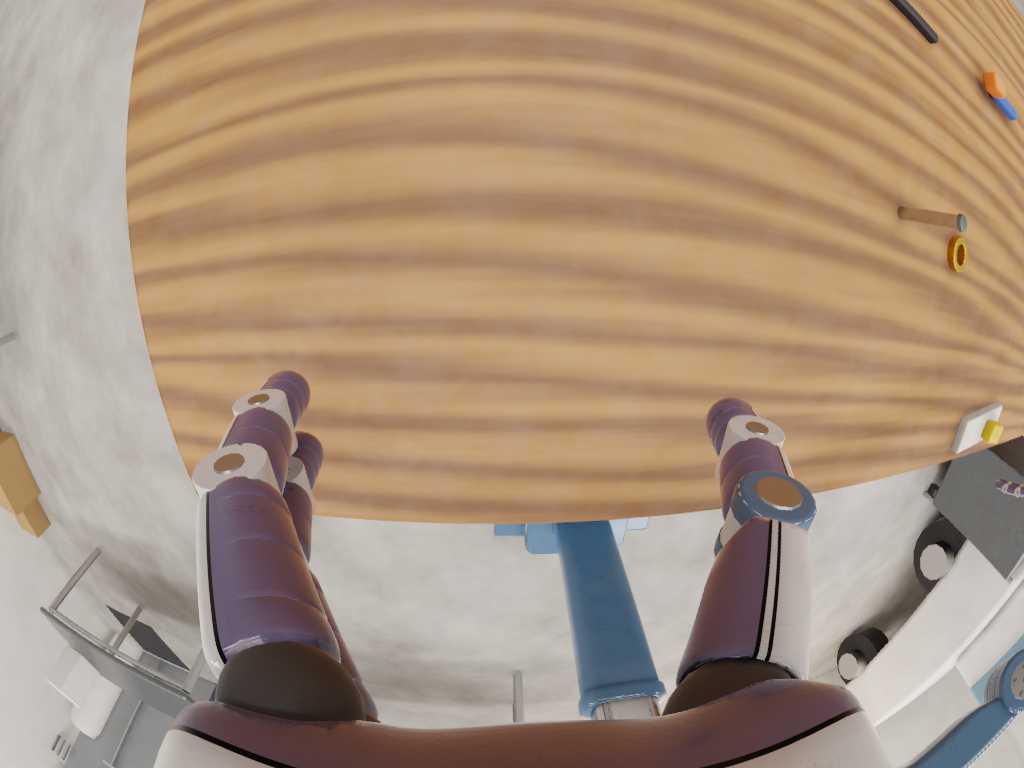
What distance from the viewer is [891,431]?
0.40 m

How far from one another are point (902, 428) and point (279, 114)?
84.6 cm

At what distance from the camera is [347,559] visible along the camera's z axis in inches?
63.04

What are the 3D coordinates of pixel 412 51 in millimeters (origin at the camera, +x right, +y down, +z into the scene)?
(-80, -267, 242)

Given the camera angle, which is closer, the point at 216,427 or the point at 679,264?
the point at 679,264

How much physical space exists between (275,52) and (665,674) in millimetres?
3276

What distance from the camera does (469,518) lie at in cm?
41.9

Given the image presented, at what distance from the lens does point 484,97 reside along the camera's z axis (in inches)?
10.30

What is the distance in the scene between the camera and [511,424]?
1.227ft

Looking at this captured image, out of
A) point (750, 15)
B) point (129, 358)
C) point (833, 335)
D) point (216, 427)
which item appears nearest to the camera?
point (750, 15)

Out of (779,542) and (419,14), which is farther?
(419,14)

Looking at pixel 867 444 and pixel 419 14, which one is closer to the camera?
pixel 419 14

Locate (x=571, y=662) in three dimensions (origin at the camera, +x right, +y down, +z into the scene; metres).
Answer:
(0.353, 1.653, 1.999)

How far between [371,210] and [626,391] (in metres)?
0.27

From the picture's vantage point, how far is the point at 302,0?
0.683 feet

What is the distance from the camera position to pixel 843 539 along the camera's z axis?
1.73 metres

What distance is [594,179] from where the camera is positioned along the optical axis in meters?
0.29

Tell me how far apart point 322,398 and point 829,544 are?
103.31 inches

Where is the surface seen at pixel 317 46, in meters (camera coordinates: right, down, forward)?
(-0.165, -0.286, 0.231)

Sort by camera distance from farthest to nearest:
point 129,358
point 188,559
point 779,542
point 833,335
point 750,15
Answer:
point 188,559 > point 129,358 > point 833,335 > point 750,15 > point 779,542

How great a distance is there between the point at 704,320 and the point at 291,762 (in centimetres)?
38.3

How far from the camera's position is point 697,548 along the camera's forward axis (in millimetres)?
1628

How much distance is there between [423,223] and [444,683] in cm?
276.0
